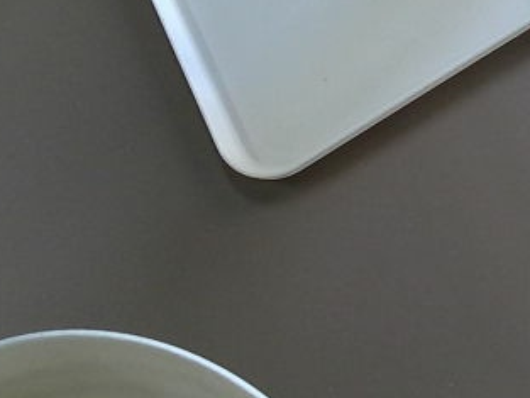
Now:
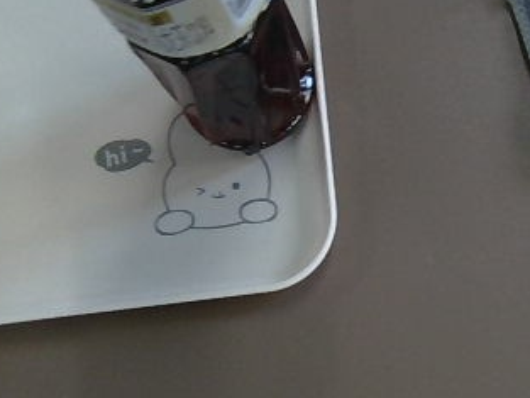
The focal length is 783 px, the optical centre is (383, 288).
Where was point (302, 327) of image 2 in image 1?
out of view
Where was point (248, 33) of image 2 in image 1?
out of view
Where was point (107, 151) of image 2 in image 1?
out of view
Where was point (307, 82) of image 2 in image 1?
out of view
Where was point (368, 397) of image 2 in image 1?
out of view
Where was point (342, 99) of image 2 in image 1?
out of view
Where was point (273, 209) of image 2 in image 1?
out of view
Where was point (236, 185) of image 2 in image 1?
out of view
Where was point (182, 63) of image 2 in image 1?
out of view
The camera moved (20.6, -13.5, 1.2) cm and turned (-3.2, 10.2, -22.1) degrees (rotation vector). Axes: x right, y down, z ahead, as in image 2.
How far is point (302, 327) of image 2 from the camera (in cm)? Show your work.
In image 1: out of view, so can't triangulate
Depth ≈ 36.6 cm
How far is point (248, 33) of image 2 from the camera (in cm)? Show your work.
In image 1: out of view, so can't triangulate
Depth ≈ 28.5 cm
